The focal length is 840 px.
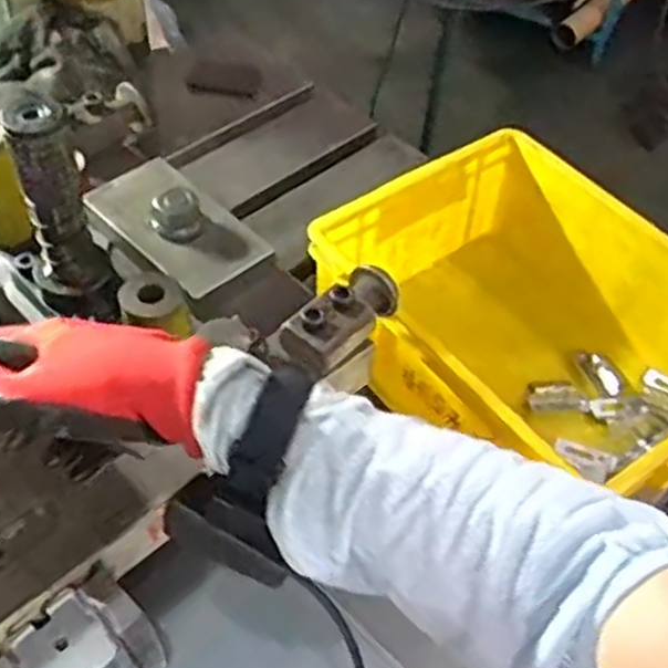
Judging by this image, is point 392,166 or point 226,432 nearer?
point 226,432

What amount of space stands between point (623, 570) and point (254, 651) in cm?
34.8

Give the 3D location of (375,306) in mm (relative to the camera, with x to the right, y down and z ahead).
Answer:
(32, -21, 647)

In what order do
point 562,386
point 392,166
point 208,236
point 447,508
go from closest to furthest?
point 447,508
point 208,236
point 562,386
point 392,166

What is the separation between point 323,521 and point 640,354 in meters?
0.548

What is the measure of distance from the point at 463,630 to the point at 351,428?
110 mm

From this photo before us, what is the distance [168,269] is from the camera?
2.185 ft

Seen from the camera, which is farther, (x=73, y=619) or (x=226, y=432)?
(x=73, y=619)

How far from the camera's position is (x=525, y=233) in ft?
2.829

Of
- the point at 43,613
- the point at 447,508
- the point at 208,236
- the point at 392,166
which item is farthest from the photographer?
the point at 392,166

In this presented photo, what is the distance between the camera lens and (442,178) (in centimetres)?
81.0

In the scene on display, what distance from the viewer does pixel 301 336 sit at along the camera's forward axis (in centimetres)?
60.0

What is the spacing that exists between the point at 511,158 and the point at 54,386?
1.887ft

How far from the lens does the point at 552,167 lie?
0.811 metres

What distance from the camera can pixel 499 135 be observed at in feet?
2.670

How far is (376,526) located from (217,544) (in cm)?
8.5

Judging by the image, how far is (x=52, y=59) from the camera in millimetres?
912

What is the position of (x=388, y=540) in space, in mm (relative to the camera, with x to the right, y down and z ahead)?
(25, 94, 381)

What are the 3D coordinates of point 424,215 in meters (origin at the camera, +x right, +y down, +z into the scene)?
(0.089, -0.118, 0.827)

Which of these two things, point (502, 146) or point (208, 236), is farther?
point (502, 146)

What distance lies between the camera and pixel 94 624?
0.506m

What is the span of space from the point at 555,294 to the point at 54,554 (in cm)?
56.4

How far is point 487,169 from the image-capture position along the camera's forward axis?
2.832 feet
